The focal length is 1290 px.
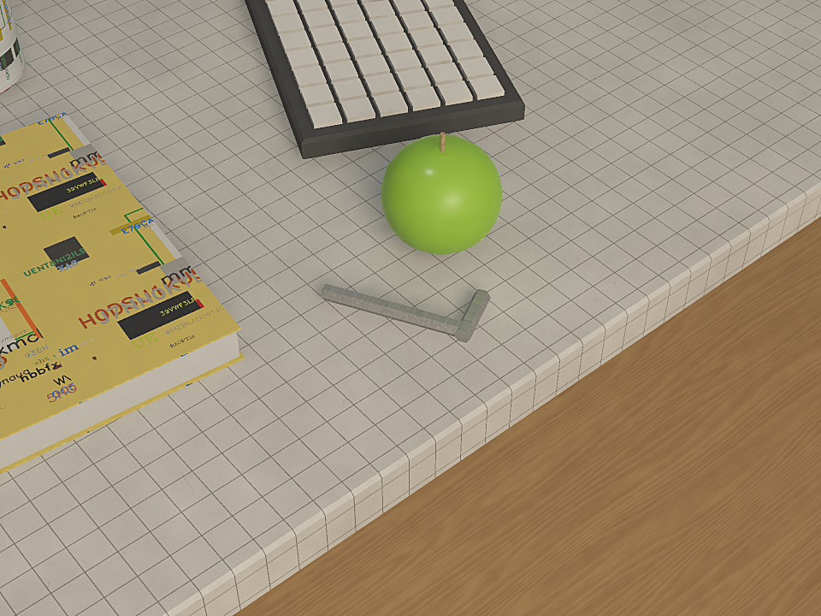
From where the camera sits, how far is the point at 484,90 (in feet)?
2.40

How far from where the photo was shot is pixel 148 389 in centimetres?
58.7

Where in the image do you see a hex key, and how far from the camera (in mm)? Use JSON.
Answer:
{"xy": [411, 313], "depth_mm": 621}

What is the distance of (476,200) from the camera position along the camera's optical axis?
625mm

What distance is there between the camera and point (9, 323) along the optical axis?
59.7 centimetres

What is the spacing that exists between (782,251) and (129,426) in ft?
4.73

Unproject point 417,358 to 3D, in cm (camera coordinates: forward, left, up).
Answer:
(61.0, -0.3, -2.4)

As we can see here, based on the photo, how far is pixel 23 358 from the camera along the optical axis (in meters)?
0.58

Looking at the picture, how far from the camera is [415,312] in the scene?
0.62 metres

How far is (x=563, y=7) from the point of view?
2.705 ft

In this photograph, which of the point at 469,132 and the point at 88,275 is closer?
the point at 88,275

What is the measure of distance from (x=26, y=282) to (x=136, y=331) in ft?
0.22

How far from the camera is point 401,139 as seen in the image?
72.3 cm

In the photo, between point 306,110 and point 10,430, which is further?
point 306,110

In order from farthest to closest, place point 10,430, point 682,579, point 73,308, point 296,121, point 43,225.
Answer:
point 682,579 → point 296,121 → point 43,225 → point 73,308 → point 10,430

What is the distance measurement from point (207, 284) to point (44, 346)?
0.09 m

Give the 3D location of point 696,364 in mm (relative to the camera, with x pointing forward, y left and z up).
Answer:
(1700, -378, -75)

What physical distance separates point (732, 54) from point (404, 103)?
214mm
